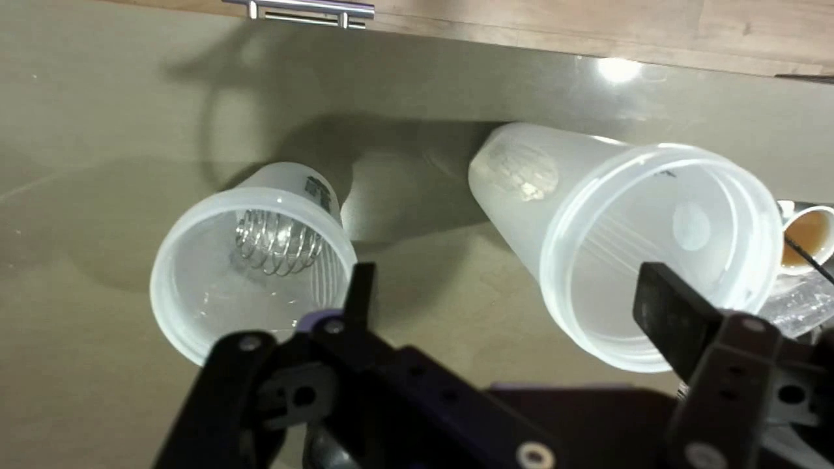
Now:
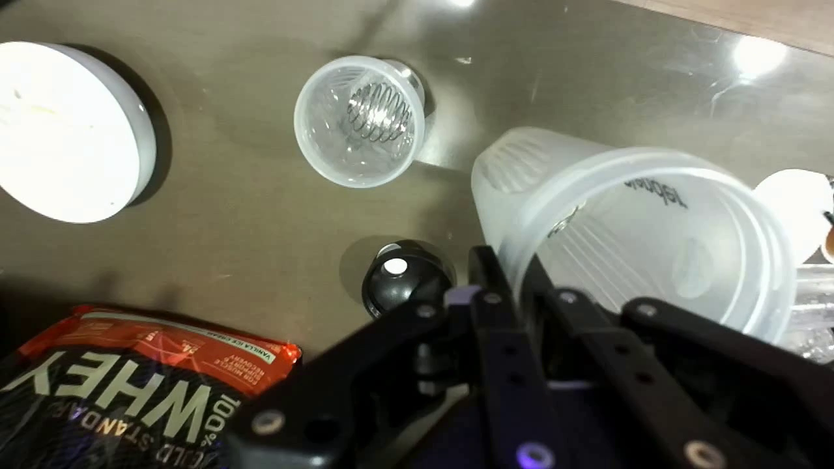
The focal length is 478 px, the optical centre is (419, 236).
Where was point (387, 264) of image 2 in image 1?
hidden
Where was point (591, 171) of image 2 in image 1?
moved
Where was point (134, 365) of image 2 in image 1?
out of view
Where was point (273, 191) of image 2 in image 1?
[150, 359]
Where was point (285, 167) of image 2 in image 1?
hidden
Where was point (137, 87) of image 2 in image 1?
out of view
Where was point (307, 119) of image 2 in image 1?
[175, 293]
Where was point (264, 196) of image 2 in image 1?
[139, 368]
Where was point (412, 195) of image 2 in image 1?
hidden
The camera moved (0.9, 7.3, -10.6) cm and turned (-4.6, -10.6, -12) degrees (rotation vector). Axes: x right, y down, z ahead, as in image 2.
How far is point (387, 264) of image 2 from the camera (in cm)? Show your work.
In image 1: hidden, so can't triangulate
Estimated depth: about 50.8 cm
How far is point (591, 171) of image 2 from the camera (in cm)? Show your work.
In image 1: it moved, so can't triangulate
Estimated depth: about 15.5 cm
